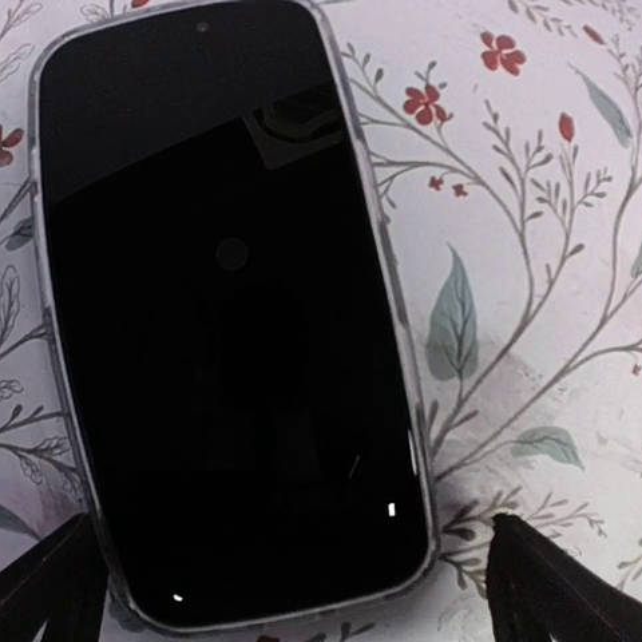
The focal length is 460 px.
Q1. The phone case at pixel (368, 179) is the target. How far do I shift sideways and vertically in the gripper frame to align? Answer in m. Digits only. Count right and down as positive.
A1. [0.017, -0.071]

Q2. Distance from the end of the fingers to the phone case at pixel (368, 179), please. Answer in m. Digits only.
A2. 0.087

